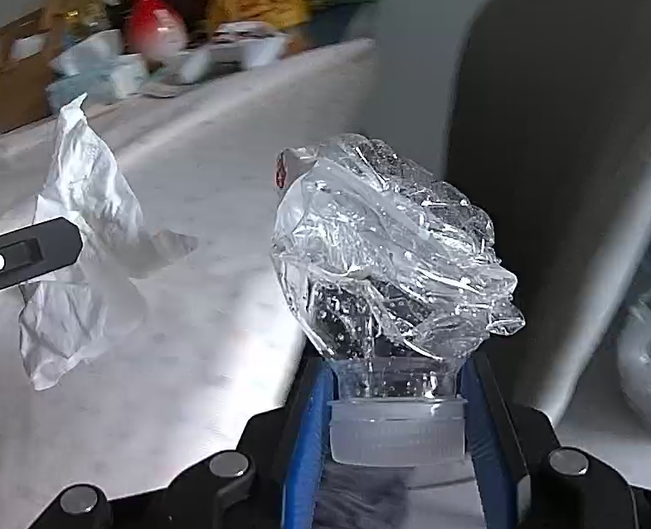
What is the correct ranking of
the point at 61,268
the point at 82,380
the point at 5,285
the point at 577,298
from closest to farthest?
the point at 5,285, the point at 61,268, the point at 82,380, the point at 577,298

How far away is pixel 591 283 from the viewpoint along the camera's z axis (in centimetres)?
30.7

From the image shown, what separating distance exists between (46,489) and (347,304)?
0.676 ft

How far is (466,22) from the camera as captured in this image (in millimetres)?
942

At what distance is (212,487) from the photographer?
7.4cm

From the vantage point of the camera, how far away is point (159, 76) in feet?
2.292

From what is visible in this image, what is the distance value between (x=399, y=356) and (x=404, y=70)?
1.032 m

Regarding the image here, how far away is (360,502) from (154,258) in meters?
0.252

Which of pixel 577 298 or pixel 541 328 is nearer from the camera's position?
pixel 577 298

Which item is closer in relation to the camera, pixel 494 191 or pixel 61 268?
pixel 61 268

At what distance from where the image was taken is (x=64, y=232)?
176 mm

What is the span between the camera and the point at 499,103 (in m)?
0.583

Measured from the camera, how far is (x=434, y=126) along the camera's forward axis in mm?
1105

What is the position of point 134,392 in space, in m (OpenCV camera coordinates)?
(-0.103, 0.068, 0.253)

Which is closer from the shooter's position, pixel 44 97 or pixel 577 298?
pixel 577 298

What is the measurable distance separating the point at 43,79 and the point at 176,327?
0.642m

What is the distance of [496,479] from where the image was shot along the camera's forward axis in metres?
0.078

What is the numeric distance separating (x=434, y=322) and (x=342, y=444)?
0.035 metres

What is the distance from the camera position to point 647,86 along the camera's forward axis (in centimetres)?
27.7

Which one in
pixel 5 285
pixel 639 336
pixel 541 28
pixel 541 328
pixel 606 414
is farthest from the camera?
pixel 606 414

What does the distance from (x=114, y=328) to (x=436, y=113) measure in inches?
40.34

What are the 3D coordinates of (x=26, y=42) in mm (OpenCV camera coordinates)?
(-499, -344, 666)

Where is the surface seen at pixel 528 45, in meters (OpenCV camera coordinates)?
(0.230, -0.254, 0.517)
